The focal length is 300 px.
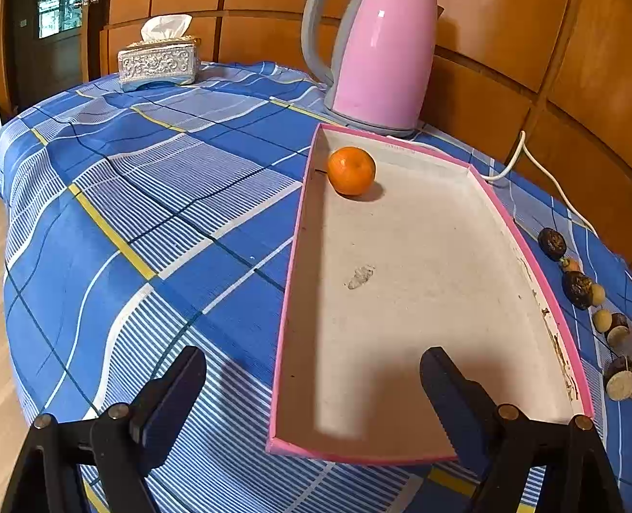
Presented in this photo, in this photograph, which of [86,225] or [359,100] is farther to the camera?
[359,100]

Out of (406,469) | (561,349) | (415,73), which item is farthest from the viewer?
(415,73)

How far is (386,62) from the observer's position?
12.49 inches

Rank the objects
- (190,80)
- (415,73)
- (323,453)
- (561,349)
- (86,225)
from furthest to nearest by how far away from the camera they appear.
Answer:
(190,80), (415,73), (86,225), (561,349), (323,453)

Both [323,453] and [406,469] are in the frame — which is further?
[406,469]

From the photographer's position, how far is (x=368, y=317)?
166 mm

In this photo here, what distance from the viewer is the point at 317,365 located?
0.139m

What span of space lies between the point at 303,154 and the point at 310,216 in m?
0.117

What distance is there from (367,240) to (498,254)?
13.0 cm

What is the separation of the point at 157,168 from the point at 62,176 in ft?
0.382

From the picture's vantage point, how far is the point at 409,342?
0.157 m

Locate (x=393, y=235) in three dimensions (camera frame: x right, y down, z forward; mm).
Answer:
(60, -17, 225)

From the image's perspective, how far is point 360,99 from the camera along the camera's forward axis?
358mm

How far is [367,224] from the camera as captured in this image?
0.228 metres

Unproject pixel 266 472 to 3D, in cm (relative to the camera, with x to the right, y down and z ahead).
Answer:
(-2.2, 9.6, 10.6)

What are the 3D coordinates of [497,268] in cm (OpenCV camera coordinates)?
(15.6, 0.9, 22.2)

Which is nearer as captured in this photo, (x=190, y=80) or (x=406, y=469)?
(x=406, y=469)

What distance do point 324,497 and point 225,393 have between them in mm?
68

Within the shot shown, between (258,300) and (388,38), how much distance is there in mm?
353

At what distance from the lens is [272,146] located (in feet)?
1.012

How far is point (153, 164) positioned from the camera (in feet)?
0.818

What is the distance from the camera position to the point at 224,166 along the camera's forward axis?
263 mm

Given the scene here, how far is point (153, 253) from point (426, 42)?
40.3 centimetres
